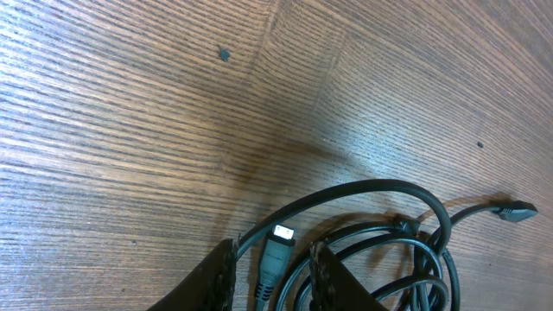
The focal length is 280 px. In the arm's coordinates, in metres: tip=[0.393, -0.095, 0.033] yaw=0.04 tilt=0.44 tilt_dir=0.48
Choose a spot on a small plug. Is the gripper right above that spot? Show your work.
Small plug: at (517, 211)
Going straight down, the gripper lands at: (238, 202)
Error right in the image ≈ 0.242 m
Error up in the image ≈ -0.050 m
Image right, in the arm's axes = (cos(yaw), sin(yaw)) = (cos(0.04), sin(0.04)) = (0.999, 0.040)
Image up, in the arm's axes = (-sin(yaw), cos(yaw)) = (-0.040, 0.999)
Move = error right × image right + error up × image up = 0.242 × (0.999, 0.040) + (-0.050) × (-0.040, 0.999) = (0.244, -0.040) m
Goal = tip + move = (0.393, -0.095) + (0.244, -0.040) = (0.637, -0.135) m
Length of the move = √(0.244² + (-0.040)²) = 0.247 m
Lined up (within 0.02 m)? 0.247 ≥ 0.02, so no
